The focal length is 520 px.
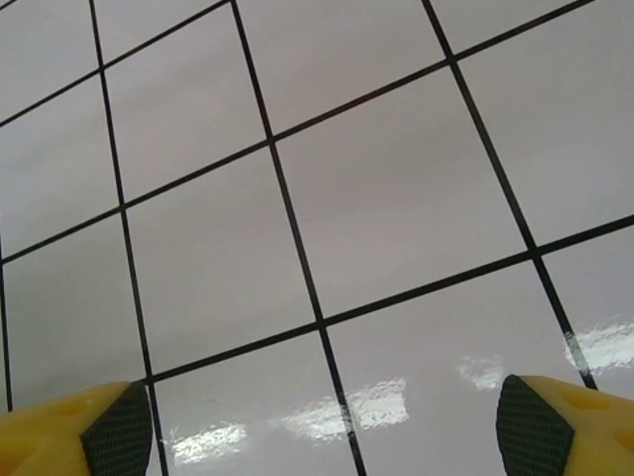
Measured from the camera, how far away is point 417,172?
9.62 inches

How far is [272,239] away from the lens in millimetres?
265

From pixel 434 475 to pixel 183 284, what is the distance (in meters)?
0.152

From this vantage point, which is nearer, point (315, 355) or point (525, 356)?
point (525, 356)

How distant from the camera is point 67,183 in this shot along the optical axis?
323 millimetres

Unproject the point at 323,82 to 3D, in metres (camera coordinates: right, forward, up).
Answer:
(0.003, 0.271, 0.082)

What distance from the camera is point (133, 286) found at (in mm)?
290

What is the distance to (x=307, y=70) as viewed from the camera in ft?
0.906

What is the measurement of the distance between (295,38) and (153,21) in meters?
0.105

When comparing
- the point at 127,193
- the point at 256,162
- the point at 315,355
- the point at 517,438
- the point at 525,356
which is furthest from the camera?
the point at 127,193

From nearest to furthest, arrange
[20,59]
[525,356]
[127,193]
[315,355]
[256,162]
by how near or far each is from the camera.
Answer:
[525,356] → [315,355] → [256,162] → [127,193] → [20,59]

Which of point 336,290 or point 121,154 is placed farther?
point 121,154

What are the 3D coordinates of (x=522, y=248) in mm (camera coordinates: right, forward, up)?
(88, 222, -4)

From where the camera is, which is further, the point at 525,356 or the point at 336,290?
the point at 336,290

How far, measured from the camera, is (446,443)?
21.9cm

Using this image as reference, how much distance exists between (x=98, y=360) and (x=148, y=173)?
10.9 centimetres

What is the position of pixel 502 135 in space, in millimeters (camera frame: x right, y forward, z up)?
(84, 234, 47)

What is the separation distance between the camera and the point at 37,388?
301mm

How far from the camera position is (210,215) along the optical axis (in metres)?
0.281

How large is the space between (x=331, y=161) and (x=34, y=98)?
8.92 inches

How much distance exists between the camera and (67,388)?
0.293 meters

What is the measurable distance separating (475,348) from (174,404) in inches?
5.95

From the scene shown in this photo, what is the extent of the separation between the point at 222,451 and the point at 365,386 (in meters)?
0.079
